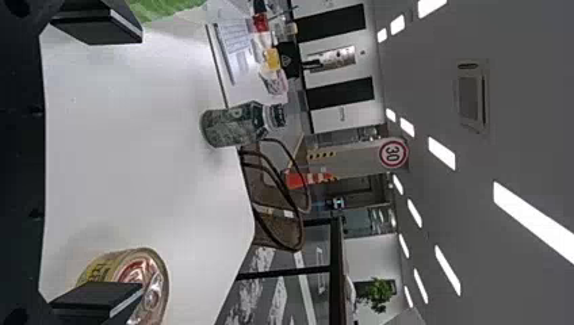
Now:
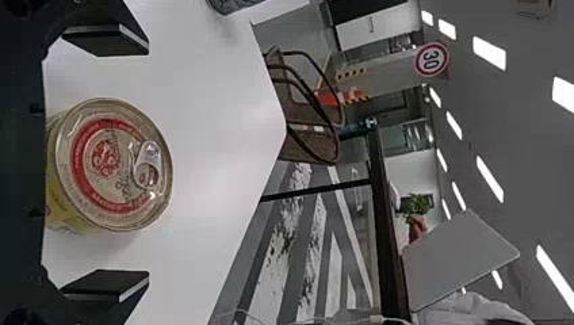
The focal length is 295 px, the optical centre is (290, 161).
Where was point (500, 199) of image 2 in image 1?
[457, 292]
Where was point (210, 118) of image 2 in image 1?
[195, 236]
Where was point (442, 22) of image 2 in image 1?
[403, 120]
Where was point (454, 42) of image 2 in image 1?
[413, 139]
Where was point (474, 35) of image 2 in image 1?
[429, 136]
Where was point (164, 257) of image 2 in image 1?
out of view
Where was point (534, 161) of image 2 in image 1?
[484, 256]
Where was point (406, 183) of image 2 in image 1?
[370, 266]
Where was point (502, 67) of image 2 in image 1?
[453, 166]
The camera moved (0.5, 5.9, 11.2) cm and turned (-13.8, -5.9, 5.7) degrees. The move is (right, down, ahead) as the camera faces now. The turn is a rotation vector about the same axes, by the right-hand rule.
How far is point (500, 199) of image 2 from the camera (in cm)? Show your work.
Match in image 1: (457, 292)
Lens distortion: small
Without the rotation = (457, 292) rotated by (13.8, 5.9, -5.7) degrees = (495, 201)
Disparity in x = 495 - 500 = -5 px, too small to triangulate
Depth: about 514.3 cm
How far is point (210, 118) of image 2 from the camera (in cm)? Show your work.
Match in image 1: (195, 236)
Lens distortion: small
Without the rotation = (195, 236) rotated by (13.8, 5.9, -5.7) degrees = (234, 169)
Disparity in y = 169 - 118 = 51 px
Pixels from centre = 169 - 161 = 8 px
Depth = (focal length * move down - pixels from centre * move ahead) / disparity = (295 * 5.9 - 8 * 11.2) / 51 = (1740.5 - 89.6) / 51 = 1650.9 / 51 = 32.4 cm
